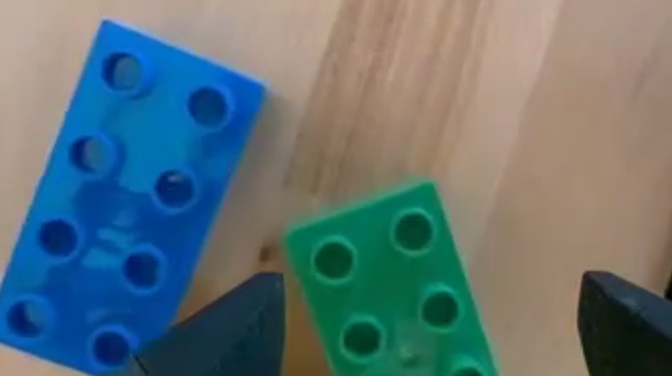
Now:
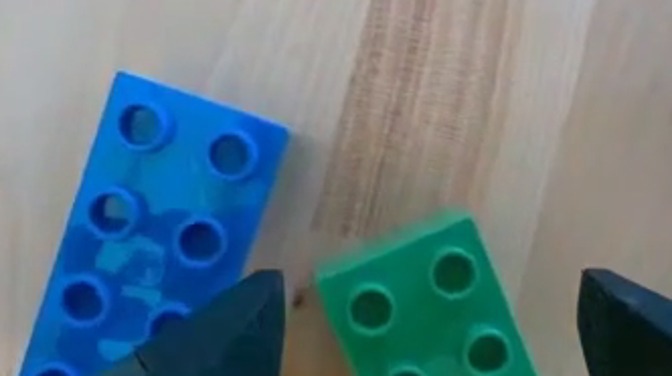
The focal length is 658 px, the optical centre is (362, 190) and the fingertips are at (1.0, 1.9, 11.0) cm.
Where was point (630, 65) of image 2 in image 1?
[594, 50]
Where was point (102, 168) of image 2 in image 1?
[83, 111]
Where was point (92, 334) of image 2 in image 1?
[66, 269]
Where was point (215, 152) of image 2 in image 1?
[194, 103]
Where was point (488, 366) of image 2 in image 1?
[440, 321]
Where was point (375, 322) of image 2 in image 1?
[337, 274]
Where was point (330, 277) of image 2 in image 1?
[298, 230]
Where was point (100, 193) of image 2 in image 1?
[81, 134]
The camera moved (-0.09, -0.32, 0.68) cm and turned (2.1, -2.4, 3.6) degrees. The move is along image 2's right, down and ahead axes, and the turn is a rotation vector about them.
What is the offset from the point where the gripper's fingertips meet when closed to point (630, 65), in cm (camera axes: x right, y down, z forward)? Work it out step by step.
In image 1: (594, 50)
Lens distortion: small
Corrected for the turn = (594, 50) rotated by (-2.1, 2.4, -3.6) degrees = (615, 58)
Disparity in x = 615 - 630 = -15 px
Pixels from centre = 615 - 362 = 253 px
Depth = (focal length * move right - pixels from centre * move ahead) / disparity = (658 * (-0.09) - 253 * 0.68) / (-15) = (-59.22 - 172.04) / (-15) = -231.26 / (-15) = 15.4 cm
Right of the camera = (x - centre x) * depth / focal length = (630 - 362) * 15.4 / 658 = 6.3 cm
Down from the camera = (y - centre y) * depth / focal length = (65 - 190) * 15.4 / 658 = -2.9 cm
From the fingertips = (right, down, depth) - fingertips = (6.3, -2.9, 15.4) - (1.0, 1.9, 11.0) = (5.3, -4.8, 4.4) cm
Between the fingers? no
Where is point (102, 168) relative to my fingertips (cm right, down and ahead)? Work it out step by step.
In image 1: (83, 111)
Lens distortion: small
Corrected for the turn = (83, 111) rotated by (-2.1, 2.4, -3.6) degrees = (112, 153)
Disparity in y = 153 - 168 = -15 px
Pixels from centre = 153 - 190 = -37 px
Depth = (focal length * move down - pixels from centre * move ahead) / disparity = (658 * (-0.32) - (-37) * 0.68) / (-15) = (-210.56 - (-25.16)) / (-15) = -185.4 / (-15) = 12.4 cm
Right of the camera = (x - centre x) * depth / focal length = (102 - 362) * 12.4 / 658 = -4.9 cm
Down from the camera = (y - centre y) * depth / focal length = (168 - 190) * 12.4 / 658 = -0.4 cm
From the fingertips = (right, down, depth) - fingertips = (-4.9, -0.4, 12.4) - (1.0, 1.9, 11.0) = (-5.9, -2.3, 1.4) cm
Between the fingers? no
